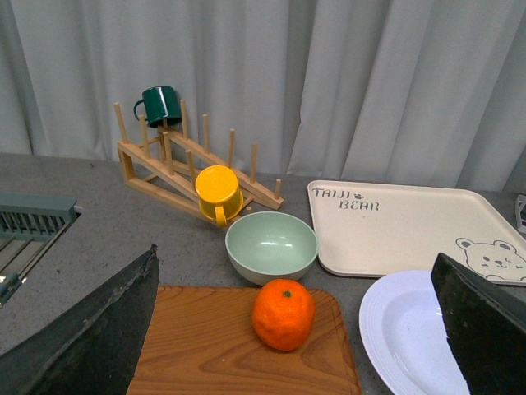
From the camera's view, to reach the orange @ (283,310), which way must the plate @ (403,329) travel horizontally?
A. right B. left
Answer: B.
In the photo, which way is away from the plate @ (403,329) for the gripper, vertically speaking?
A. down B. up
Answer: B.
